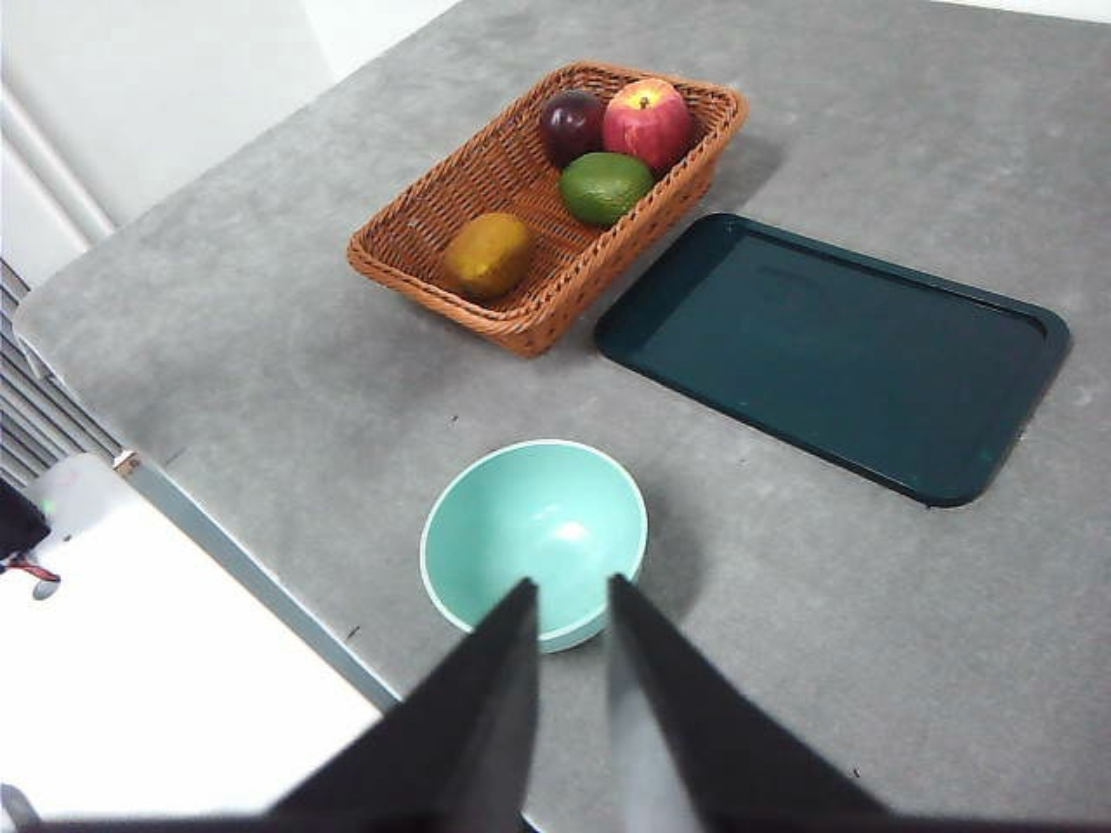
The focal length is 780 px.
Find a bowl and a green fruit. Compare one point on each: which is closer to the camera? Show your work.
Bowl: at (533, 537), depth ~ 45.2 cm
Green fruit: at (606, 183), depth ~ 57.2 cm
Depths: 45.2 < 57.2
Closer to the camera: bowl
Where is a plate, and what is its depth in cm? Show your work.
Position in the image: (834, 347)
Opposite edges: (655, 261), (1026, 425)
Size in pixels = sqrt((1026 - 655)**2 + (425 - 261)**2) = 406 px
Actual size ~ 27.0 cm
Depth = focal length * actual size / size in pixels = 780 * 27.0 / 406 = 51.9 cm
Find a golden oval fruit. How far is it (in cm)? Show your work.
Position in the image: (490, 255)
Opposite edges: (451, 241), (527, 266)
Size in pixels = sqrt((527 - 451)**2 + (266 - 241)**2) = 80 px
Actual size ~ 5.9 cm
Depth = focal length * actual size / size in pixels = 780 * 5.9 / 80 = 57.5 cm
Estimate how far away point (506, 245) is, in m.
0.561
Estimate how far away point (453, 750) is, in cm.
7.5
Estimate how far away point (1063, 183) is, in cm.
56.0
